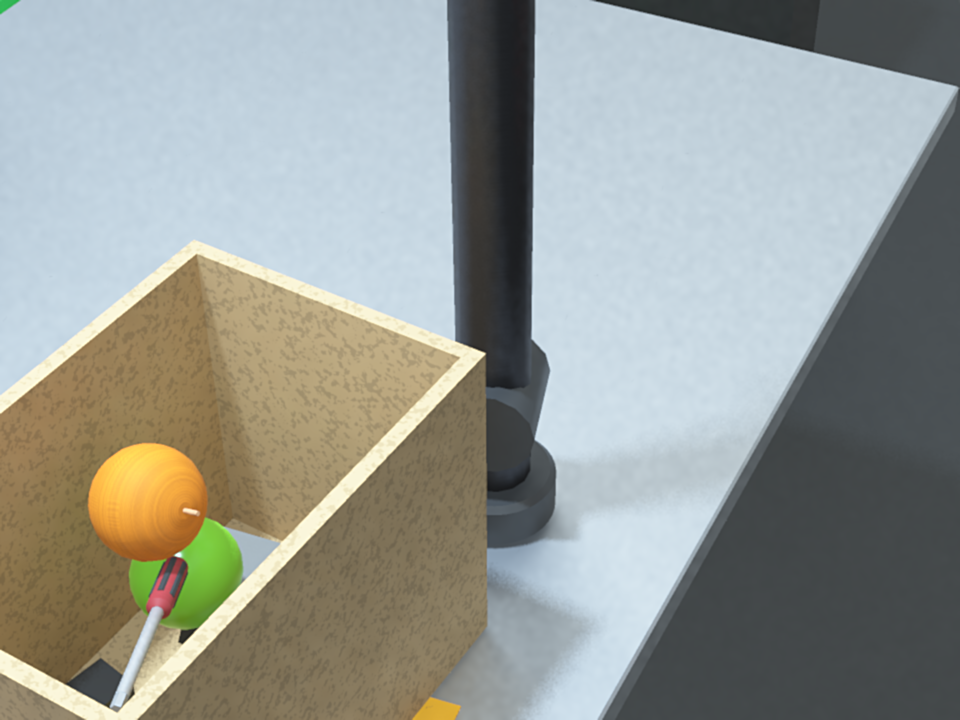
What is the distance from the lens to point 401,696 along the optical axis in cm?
101.5

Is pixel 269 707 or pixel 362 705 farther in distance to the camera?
pixel 362 705

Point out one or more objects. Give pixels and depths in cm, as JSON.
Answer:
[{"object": "screwdriver", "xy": [157, 610], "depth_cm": 90.8}]

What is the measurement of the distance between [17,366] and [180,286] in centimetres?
31.9

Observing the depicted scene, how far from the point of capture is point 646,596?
3.660 ft

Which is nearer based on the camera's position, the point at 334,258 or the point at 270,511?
the point at 270,511

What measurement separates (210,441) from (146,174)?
43.9cm

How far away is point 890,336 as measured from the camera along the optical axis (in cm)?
263.1

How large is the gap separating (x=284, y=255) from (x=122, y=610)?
1.286ft

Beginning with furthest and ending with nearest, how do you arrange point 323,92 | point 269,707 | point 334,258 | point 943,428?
point 943,428 > point 323,92 > point 334,258 > point 269,707

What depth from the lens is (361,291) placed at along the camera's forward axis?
4.451 feet

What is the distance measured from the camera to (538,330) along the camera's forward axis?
51.93 inches

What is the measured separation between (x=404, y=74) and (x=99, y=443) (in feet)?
2.244

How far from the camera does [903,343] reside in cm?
261.9

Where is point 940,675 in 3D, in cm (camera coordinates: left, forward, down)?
(-55.6, 213.9, 38.1)

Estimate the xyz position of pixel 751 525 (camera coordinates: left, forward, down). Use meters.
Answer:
(-0.358, 2.334, 0.218)

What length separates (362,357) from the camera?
39.26 inches

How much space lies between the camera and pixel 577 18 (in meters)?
1.675
